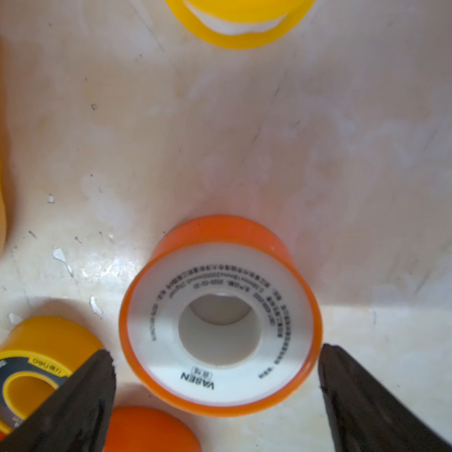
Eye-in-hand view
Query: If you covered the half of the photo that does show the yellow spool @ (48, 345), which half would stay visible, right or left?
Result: right
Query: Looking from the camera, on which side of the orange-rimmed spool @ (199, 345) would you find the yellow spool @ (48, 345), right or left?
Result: left
